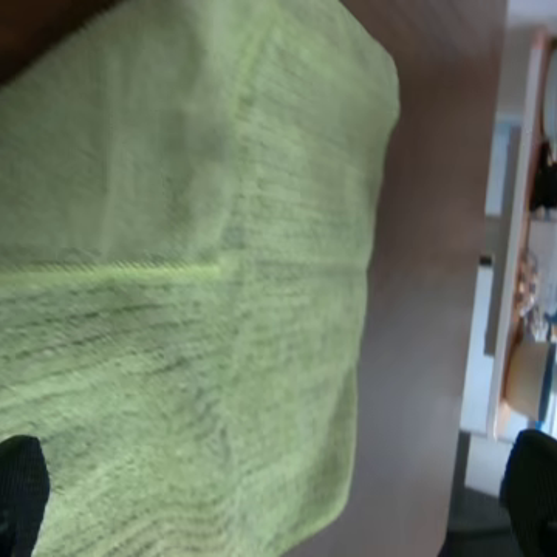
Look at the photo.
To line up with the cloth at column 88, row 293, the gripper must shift left.
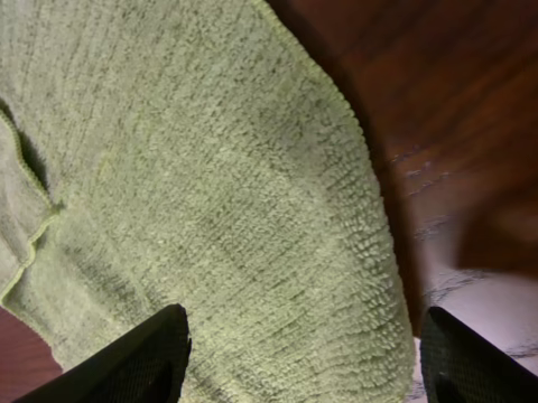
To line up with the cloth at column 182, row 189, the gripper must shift left.
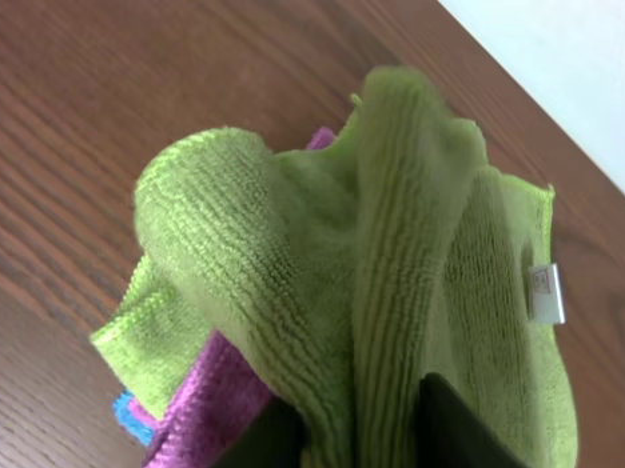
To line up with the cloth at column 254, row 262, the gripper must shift left.
